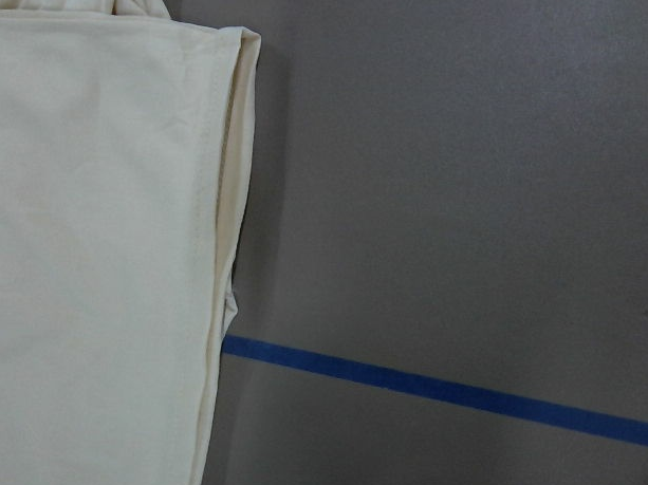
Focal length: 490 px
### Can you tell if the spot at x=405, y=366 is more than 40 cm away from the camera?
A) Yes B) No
B

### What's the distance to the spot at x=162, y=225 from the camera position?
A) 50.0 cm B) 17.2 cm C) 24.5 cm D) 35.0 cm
C

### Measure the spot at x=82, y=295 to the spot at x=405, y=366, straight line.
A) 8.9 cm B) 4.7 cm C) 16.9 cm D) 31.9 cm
C

